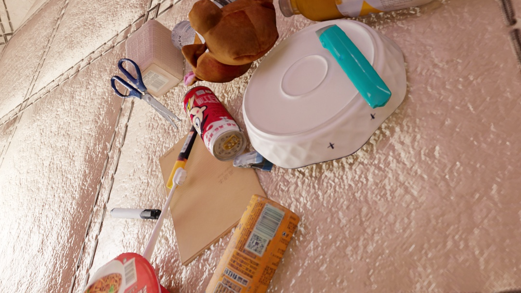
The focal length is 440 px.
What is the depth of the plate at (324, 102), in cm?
52.9
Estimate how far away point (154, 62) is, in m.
0.806
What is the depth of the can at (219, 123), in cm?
63.6
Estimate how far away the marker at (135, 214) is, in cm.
71.7
